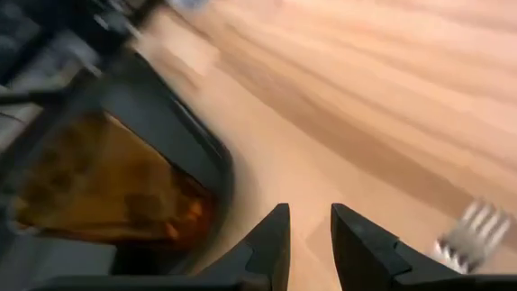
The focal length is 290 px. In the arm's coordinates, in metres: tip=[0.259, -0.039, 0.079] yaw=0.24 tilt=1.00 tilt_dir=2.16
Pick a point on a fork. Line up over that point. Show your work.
Fork: pixel (465, 246)
Going straight down, the gripper lands at: (375, 262)
Offset right in the image ≈ 0.051 m
Offset up in the image ≈ 0.004 m
Image right, in the arm's axes = (cos(yaw), sin(yaw)) = (cos(0.24), sin(0.24)) = (0.971, 0.238)
Image up, in the arm's axes = (-sin(yaw), cos(yaw)) = (-0.238, 0.971)
Move = offset right × image right + offset up × image up = 0.051 × (0.971, 0.238) + 0.004 × (-0.238, 0.971) = (0.049, 0.016) m
Target = tip + move = (0.259, -0.039) + (0.049, 0.016) = (0.308, -0.023) m
Length of the move = √(0.049² + 0.016²) = 0.052 m
Lined up already (within 0.02 m)? 0.052 ≥ 0.02, so no
